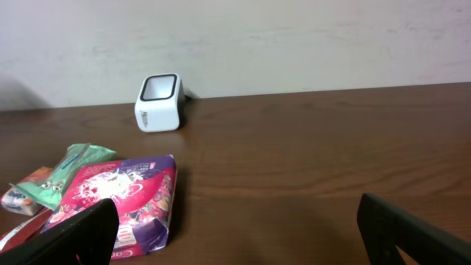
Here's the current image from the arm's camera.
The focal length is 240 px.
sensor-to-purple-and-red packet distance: 0.276 meters.
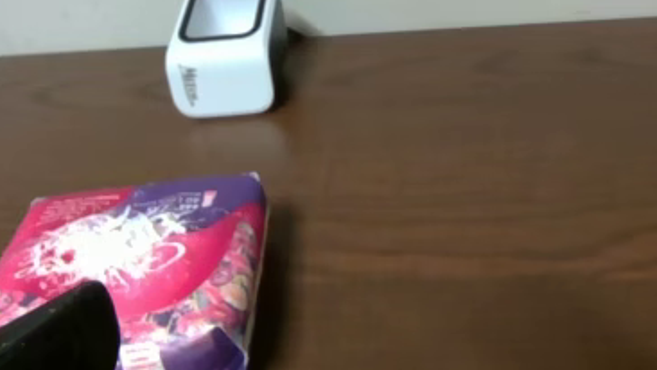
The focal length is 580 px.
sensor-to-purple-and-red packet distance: 0.276 meters.
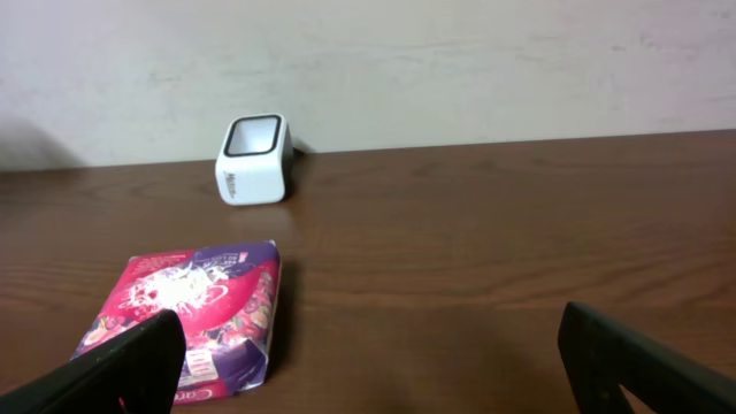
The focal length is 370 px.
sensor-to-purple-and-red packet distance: 0.275 meters.
